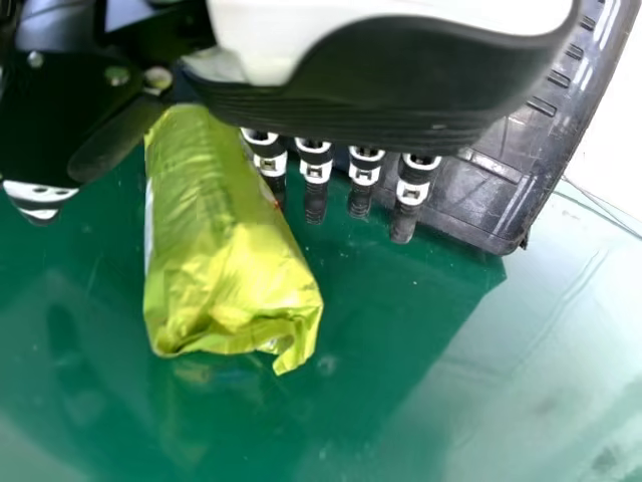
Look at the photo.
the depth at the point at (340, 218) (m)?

0.23 m.

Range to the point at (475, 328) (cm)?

19 cm.

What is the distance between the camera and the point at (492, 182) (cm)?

22 cm.

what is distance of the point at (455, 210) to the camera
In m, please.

0.24 m.

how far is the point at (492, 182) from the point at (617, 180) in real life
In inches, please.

19 in.

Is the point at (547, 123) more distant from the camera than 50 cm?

No.

